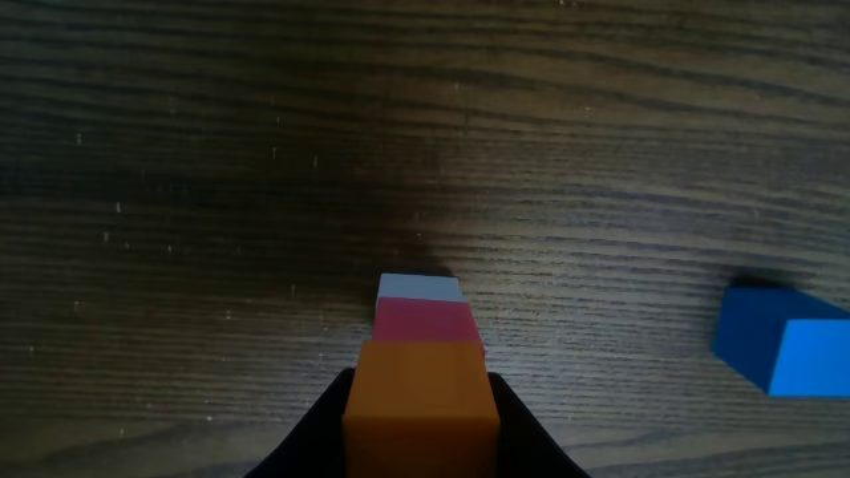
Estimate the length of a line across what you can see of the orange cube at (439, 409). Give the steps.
Physical span ≈ 2.4 cm
Endpoints: (345, 409), (496, 409)
Span in pixels = 496 − 345 = 151 px
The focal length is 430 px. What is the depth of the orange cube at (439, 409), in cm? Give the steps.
Distance from the camera = focal length × physical span / span in pixels = 430 × 2.4 / 151 = 6.8 cm
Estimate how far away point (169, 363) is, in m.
0.152
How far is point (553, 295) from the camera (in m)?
0.150
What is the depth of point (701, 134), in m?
0.138
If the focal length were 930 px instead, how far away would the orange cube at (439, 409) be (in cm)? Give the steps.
Distance from the camera = focal length × physical span / span in pixels = 930 × 2.4 / 151 = 14.8 cm
